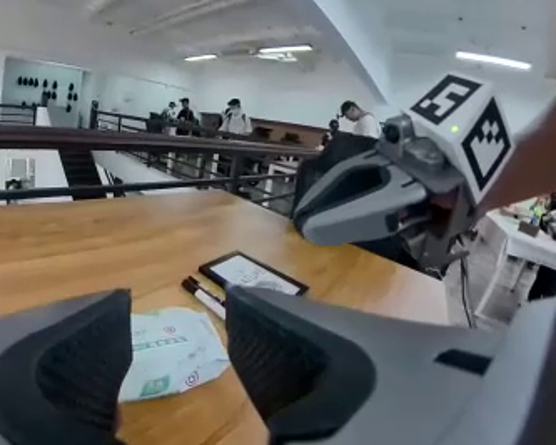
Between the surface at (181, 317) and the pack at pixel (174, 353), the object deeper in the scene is the surface at (181, 317).
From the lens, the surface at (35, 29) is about 2.624 m away.
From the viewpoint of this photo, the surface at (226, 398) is 0.306 m away.
